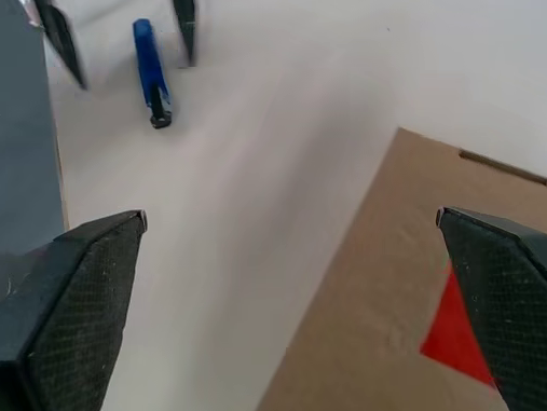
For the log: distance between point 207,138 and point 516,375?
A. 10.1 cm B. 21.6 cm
B. 21.6 cm

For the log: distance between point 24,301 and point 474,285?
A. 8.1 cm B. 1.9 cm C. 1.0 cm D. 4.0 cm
A. 8.1 cm

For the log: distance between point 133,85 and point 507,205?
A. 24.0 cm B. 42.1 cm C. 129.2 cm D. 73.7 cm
A. 24.0 cm

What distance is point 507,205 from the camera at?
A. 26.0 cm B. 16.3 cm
B. 16.3 cm

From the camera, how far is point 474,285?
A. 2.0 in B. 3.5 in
B. 3.5 in

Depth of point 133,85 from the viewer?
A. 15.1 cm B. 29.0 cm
B. 29.0 cm

